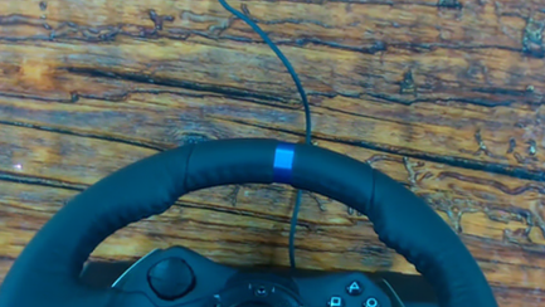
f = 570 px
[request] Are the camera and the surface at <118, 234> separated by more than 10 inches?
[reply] yes
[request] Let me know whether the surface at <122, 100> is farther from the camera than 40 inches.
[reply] no
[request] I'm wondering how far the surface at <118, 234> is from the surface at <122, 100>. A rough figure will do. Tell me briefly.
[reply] About 4 inches apart.
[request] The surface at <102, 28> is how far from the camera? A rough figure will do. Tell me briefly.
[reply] It's 18 inches away.
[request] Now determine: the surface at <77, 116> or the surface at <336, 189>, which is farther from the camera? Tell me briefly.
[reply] The surface at <77, 116>.
